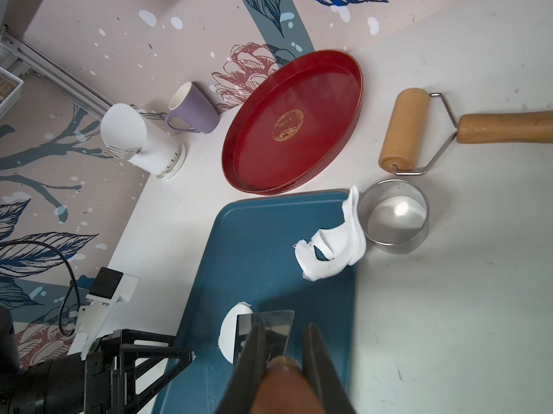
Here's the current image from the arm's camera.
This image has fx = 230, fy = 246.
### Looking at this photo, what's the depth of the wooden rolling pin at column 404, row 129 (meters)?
Approx. 0.262 m

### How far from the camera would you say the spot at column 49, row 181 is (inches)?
Approx. 24.6 in

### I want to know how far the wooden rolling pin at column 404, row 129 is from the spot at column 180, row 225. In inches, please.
Approx. 18.1 in

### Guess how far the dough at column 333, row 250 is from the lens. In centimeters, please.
Approx. 28.2 cm

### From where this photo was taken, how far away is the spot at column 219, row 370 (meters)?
Approx. 0.306 m

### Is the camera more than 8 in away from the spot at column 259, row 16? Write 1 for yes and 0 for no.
1

